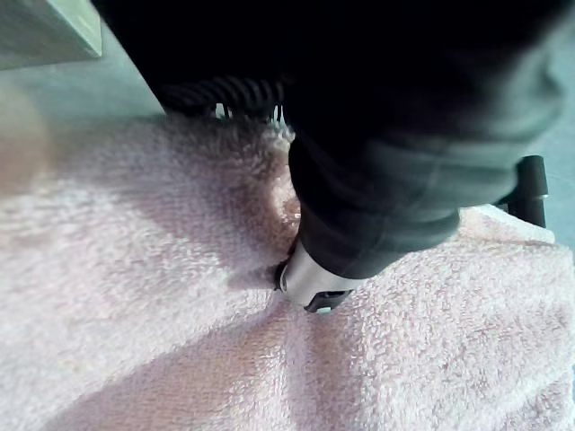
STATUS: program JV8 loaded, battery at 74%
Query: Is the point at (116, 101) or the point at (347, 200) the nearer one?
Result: Looking at the point at (116, 101) and the point at (347, 200), what sits nearer the lens is the point at (347, 200).
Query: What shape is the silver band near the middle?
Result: Cylindrical, like a ring
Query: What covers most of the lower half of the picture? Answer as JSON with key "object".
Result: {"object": "towel"}
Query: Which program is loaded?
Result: The loaded program is JV8.
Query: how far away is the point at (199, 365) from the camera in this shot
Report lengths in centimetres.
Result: The camera sees the point at (199, 365) at a depth of 10.6 cm.
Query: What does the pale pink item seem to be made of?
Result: Looped terry fabric
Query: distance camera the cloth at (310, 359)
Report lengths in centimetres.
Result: From the viewpoint of this photo, the cloth at (310, 359) is 10.6 cm away.
